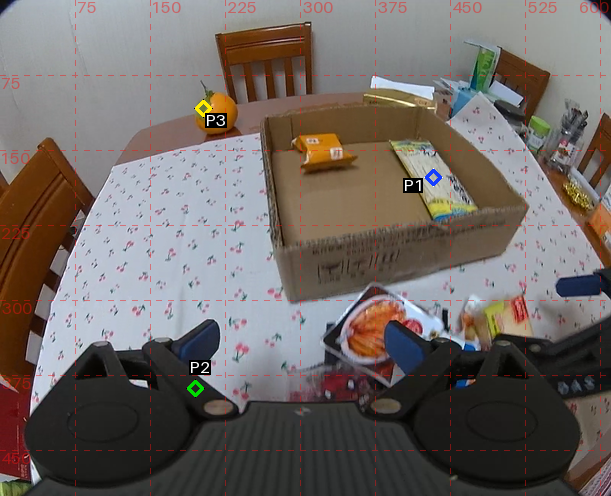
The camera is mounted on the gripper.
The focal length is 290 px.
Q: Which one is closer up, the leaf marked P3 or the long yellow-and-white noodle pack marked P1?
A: the long yellow-and-white noodle pack
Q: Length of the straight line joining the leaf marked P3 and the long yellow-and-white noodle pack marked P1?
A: approximately 391 millimetres
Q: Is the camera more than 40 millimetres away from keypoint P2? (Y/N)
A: Y
